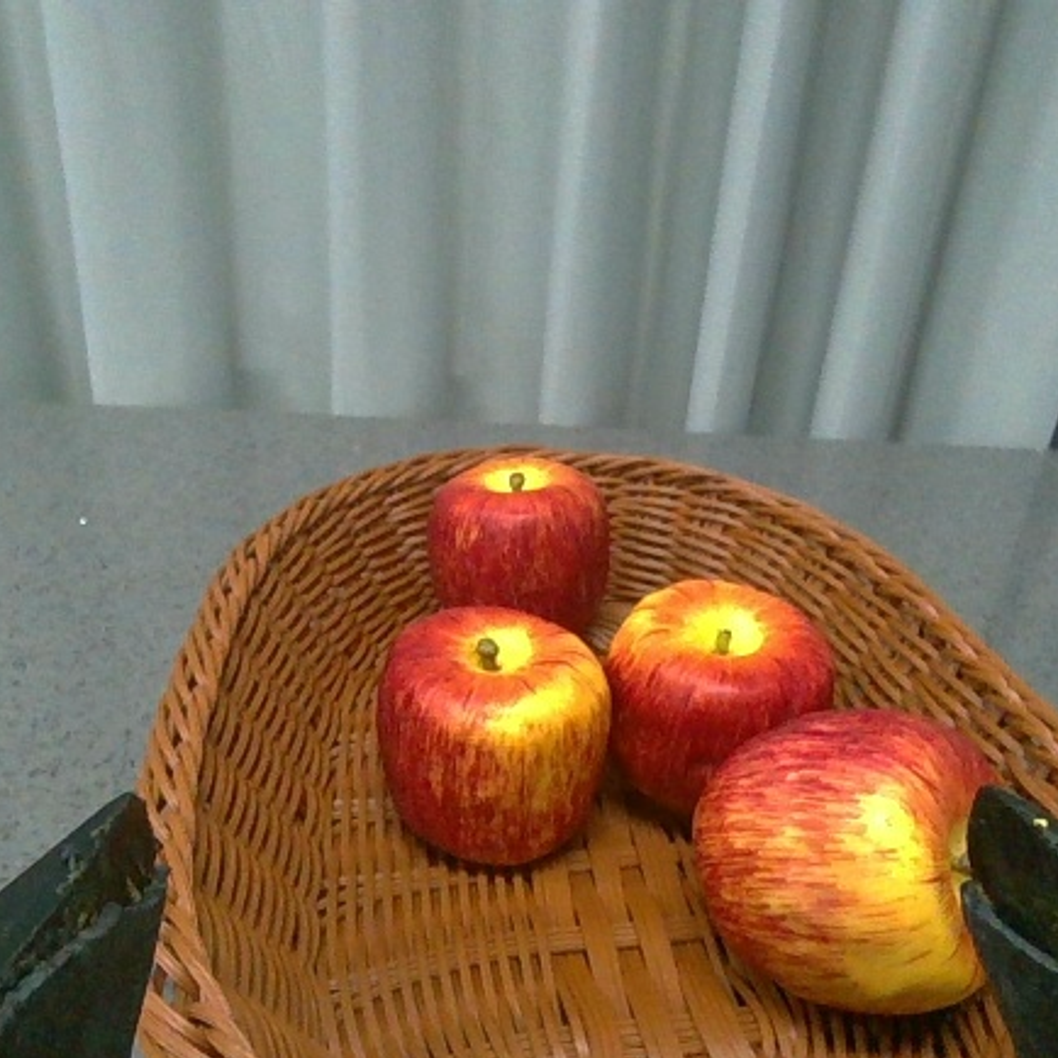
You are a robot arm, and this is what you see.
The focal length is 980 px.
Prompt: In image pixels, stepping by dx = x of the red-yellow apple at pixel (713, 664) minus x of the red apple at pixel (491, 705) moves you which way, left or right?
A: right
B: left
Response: A

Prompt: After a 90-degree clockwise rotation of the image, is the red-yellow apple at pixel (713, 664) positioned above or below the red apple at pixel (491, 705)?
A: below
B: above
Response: A

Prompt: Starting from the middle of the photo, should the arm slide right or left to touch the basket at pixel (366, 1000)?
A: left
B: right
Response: A

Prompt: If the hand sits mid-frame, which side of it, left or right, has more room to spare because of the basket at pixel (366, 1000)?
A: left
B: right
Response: B

